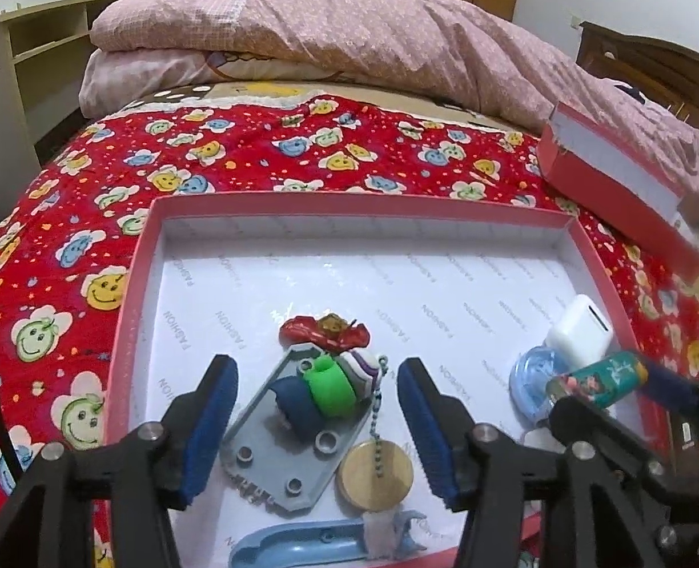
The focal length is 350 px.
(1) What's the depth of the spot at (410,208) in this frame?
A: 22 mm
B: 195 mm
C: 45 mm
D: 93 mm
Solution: B: 195 mm
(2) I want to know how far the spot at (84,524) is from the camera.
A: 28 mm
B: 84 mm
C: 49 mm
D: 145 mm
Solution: C: 49 mm
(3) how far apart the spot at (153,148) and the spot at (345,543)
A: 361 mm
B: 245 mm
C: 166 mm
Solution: A: 361 mm
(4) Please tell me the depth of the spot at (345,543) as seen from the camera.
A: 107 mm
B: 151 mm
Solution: A: 107 mm
